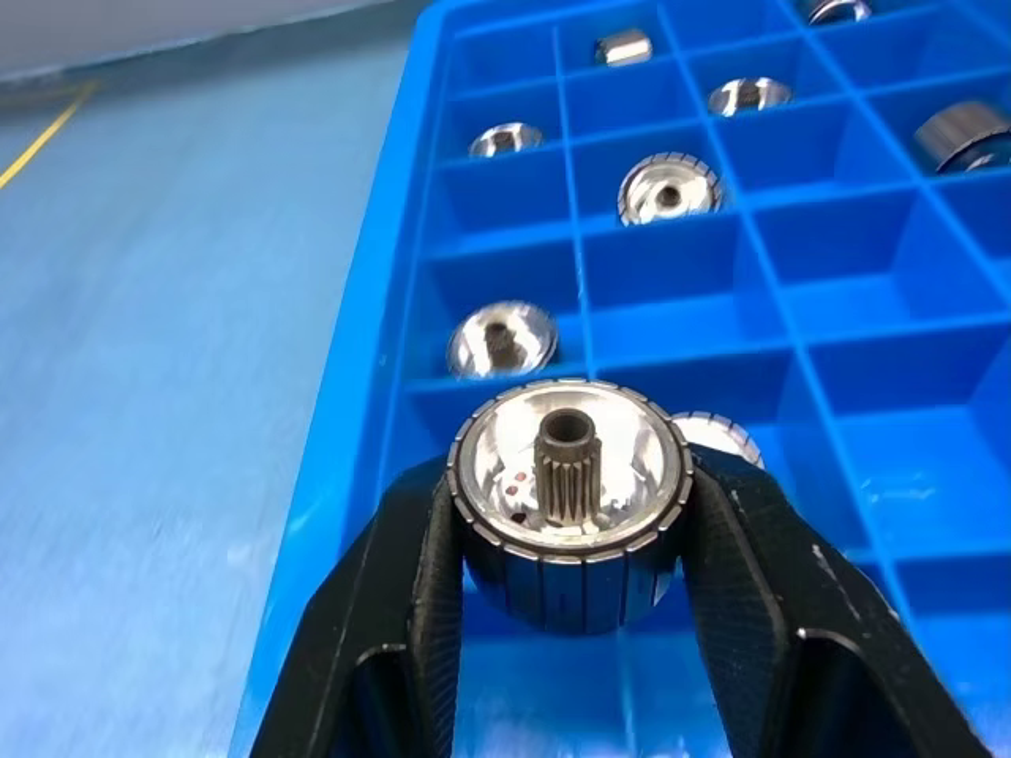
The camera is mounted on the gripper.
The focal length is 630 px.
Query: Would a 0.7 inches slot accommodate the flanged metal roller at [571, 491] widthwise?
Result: No
